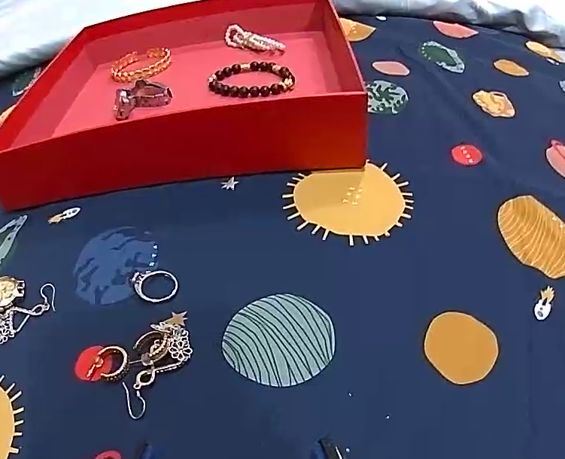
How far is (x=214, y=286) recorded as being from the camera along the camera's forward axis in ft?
0.731

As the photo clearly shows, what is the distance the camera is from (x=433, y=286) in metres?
0.212

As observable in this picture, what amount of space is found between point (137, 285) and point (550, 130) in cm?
30.5

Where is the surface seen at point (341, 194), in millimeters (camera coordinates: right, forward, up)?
(33, 258, 20)

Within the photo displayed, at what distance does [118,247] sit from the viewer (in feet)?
0.815

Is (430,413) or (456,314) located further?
(456,314)

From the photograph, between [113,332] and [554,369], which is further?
[113,332]

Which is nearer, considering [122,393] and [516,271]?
[122,393]

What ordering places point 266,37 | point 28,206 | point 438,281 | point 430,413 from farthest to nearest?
1. point 266,37
2. point 28,206
3. point 438,281
4. point 430,413

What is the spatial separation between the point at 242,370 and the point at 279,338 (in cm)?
2.2

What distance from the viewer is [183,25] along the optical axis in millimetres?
429

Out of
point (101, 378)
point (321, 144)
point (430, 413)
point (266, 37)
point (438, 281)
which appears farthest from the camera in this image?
point (266, 37)

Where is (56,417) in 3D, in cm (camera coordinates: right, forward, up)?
(-10.1, 17.8, -8.1)

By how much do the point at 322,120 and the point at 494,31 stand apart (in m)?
0.336

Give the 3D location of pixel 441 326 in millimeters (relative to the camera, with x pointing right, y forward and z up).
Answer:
(71, 196, -40)

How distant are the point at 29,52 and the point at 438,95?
1.427ft

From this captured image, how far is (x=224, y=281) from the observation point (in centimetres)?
22.4

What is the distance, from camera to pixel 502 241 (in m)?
0.229

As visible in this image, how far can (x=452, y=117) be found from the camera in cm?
31.3

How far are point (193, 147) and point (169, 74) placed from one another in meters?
0.177

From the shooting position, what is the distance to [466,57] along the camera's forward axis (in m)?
0.390

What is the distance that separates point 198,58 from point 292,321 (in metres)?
0.305

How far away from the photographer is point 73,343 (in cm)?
20.6
